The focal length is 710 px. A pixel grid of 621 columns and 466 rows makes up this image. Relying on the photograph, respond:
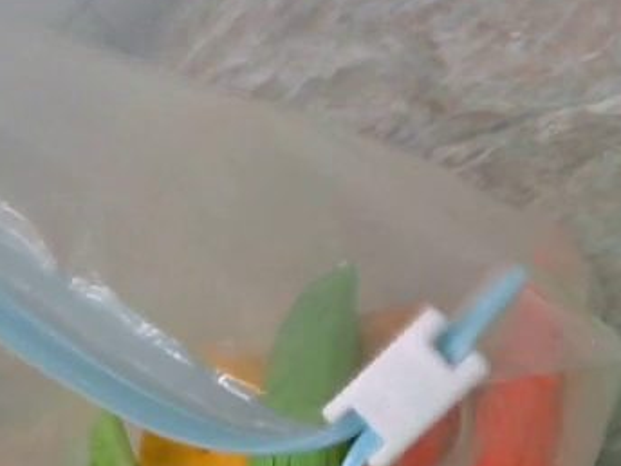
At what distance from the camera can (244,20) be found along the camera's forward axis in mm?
578

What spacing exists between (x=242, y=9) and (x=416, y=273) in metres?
0.330

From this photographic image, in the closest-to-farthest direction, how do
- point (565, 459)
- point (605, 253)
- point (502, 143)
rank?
1. point (565, 459)
2. point (605, 253)
3. point (502, 143)

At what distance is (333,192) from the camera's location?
16.08 inches

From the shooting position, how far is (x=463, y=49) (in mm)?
436

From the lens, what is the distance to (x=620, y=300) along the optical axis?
291 mm

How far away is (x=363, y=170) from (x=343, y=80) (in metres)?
0.089

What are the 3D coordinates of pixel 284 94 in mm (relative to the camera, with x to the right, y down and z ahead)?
(-16, -93, 496)

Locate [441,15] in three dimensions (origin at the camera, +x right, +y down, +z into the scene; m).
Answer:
(0.086, -0.141, 0.466)

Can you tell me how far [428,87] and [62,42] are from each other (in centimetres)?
38.4

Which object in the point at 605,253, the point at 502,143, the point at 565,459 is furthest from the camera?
the point at 502,143

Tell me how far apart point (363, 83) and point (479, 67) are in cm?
7.8

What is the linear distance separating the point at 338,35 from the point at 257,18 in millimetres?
92

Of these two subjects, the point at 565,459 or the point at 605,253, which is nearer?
the point at 565,459

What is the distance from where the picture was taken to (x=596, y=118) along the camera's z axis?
35.6 cm

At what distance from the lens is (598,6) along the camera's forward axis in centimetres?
40.2

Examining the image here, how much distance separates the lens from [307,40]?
1.711 ft

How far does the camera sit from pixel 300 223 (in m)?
0.402

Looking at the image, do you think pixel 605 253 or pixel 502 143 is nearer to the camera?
pixel 605 253

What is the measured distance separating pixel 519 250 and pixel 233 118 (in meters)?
0.235

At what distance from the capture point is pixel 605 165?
33.5 cm

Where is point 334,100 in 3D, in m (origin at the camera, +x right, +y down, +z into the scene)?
(0.017, -0.085, 0.466)
